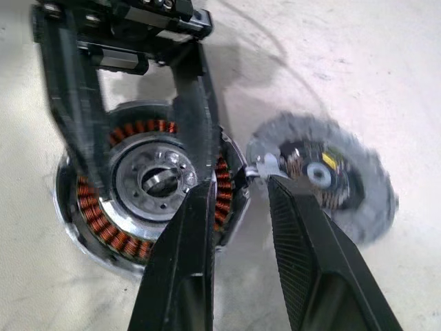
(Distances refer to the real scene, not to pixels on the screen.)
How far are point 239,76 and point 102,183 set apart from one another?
15.5cm

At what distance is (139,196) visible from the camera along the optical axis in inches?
5.33

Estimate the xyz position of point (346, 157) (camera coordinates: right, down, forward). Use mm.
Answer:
(80, -5, 166)

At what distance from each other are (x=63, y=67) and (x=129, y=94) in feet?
0.252

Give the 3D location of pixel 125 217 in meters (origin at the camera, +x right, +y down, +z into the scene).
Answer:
(-0.044, 0.025, 0.129)

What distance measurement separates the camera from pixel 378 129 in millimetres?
235

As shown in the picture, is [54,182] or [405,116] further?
[405,116]

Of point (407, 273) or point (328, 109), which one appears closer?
point (407, 273)

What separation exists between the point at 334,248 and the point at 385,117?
23.0 cm

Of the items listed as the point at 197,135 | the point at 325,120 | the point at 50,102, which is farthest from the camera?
the point at 325,120

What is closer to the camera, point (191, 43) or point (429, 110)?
point (191, 43)

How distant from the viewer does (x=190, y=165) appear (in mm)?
145

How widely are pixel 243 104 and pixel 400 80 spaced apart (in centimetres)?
18.7

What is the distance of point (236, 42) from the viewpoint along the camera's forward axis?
246mm

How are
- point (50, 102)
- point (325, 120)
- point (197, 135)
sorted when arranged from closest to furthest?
1. point (50, 102)
2. point (197, 135)
3. point (325, 120)

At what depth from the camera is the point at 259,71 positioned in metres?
0.235

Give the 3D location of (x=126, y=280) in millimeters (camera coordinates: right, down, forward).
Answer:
(-44, 56, 131)

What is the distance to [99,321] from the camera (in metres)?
0.125

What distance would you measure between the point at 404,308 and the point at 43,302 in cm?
19.9

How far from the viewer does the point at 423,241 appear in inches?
7.46

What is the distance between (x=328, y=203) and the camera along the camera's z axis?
0.149 m

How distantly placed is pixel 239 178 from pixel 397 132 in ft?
0.584

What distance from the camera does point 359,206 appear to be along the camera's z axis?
15.3 cm
